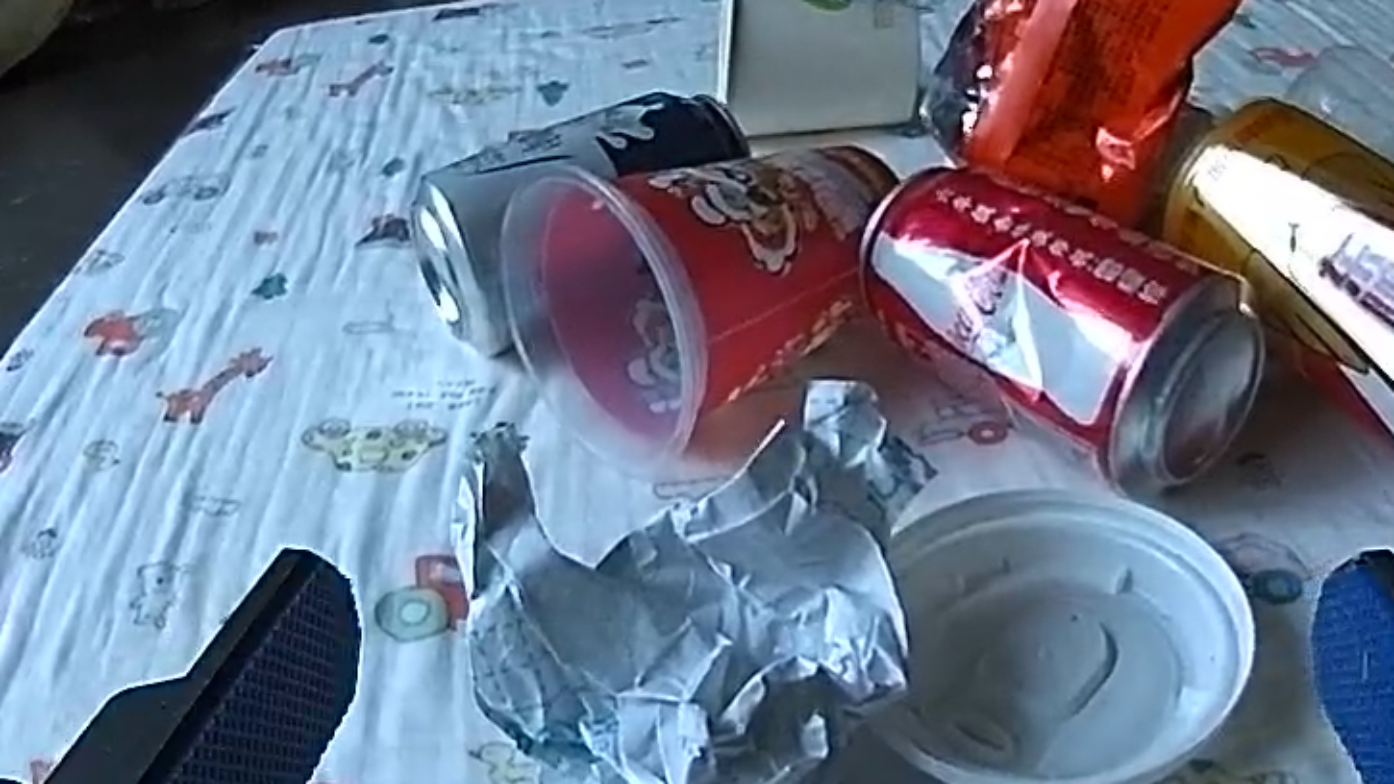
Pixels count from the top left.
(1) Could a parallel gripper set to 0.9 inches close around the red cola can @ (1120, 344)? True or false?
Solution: false
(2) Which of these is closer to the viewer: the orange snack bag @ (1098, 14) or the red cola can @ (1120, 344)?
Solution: the red cola can
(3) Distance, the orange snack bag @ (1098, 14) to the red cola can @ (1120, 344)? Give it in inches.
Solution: 4.6 inches
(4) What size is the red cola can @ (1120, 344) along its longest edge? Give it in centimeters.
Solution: 12.0 centimeters
